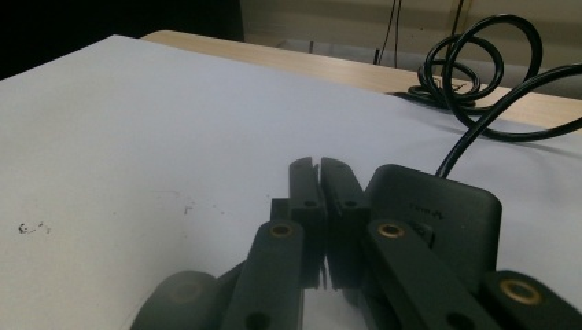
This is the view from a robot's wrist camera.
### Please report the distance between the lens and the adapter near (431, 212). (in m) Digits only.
0.136

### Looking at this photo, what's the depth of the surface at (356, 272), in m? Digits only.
0.080

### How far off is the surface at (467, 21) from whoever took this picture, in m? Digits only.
1.104

